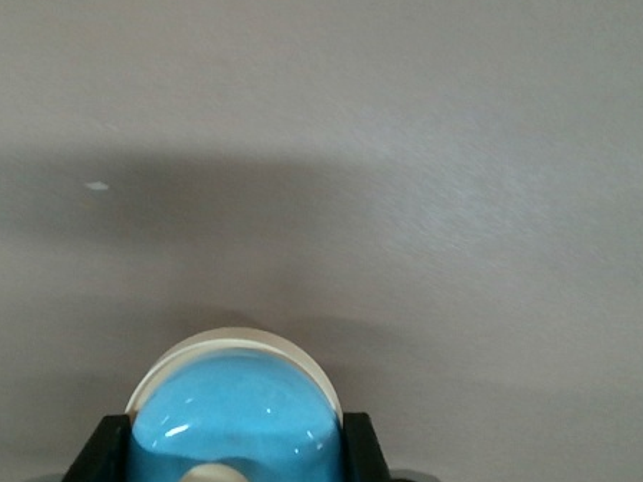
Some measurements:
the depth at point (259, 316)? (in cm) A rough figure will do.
Depth: 19 centimeters.
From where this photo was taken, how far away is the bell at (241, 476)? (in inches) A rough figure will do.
The camera is 5 inches from the bell at (241, 476).
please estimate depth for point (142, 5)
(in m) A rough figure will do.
Looks like 0.18 meters.
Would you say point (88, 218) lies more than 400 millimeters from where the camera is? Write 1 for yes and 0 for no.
0
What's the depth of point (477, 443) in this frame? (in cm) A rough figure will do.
I'd estimate 20 centimeters.
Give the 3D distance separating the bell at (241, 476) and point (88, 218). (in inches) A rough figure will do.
Roughly 4 inches in a straight line.
